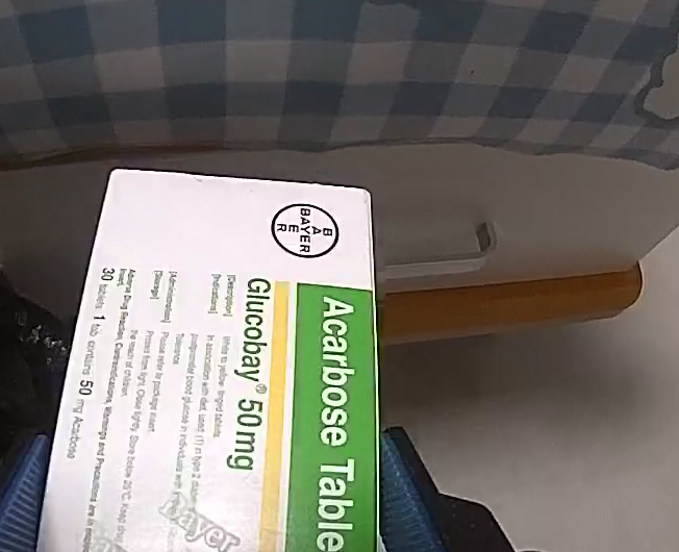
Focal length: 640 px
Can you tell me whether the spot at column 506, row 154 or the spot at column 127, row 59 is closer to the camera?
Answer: The spot at column 127, row 59
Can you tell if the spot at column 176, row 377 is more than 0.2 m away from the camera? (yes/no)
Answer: No
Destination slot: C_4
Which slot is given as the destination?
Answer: C_4
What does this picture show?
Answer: A white, green and yellow box of Bayer Glucobay 50 mg acarbose tablets is seen between the gripper's blue fingers, with blue-and-white checked cloth behind it.
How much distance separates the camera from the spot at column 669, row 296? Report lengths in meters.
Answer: 0.642 m
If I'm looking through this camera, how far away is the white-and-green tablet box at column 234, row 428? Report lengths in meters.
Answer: 0.112 m
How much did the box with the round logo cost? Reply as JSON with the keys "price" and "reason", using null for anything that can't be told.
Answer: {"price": null, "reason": "The price can't be told from the photo."}
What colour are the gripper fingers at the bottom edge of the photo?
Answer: Blue
